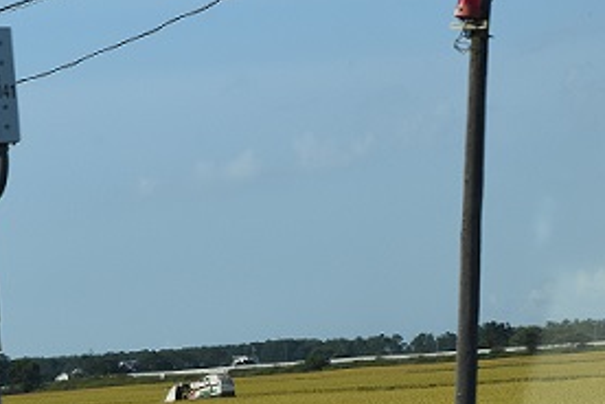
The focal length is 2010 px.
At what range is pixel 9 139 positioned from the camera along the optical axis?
13.4 metres

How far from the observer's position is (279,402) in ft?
199

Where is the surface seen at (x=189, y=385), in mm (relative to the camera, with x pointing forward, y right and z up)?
(77310, -4356, -7062)

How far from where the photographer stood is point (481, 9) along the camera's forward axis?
13462 mm

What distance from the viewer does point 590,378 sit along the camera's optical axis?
818 cm

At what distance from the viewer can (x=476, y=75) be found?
13.6 metres

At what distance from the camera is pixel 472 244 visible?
13.7 metres

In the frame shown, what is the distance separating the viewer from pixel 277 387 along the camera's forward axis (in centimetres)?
7889

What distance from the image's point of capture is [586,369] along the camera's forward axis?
8.18 metres

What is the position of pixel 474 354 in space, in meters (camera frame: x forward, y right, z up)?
(13.88, 1.19, -1.05)

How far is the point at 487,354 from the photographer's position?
15.4 meters
